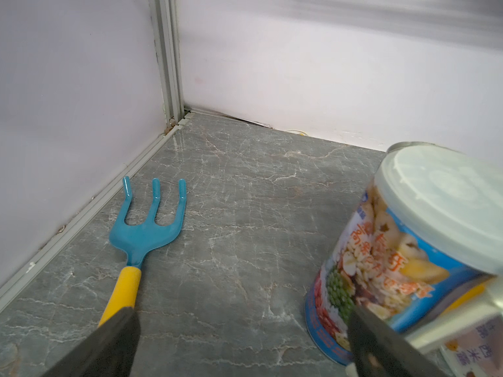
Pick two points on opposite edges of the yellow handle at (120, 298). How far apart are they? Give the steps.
Actual size ≈ 2.0 cm
Edge pixels: (111, 294), (134, 304)
Size in pixels = √((134 − 111)² + (304 − 294)²) = 25 px
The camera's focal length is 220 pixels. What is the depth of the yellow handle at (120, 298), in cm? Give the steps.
Distance from the camera = focal length × actual size / size in pixels = 220 × 2.0 / 25 = 17.6 cm
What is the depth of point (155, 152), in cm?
34.5
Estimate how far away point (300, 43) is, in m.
0.367
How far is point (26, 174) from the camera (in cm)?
23.6
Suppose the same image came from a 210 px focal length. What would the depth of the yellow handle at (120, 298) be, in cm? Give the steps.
Distance from the camera = focal length × actual size / size in pixels = 210 × 2.0 / 25 = 16.8 cm
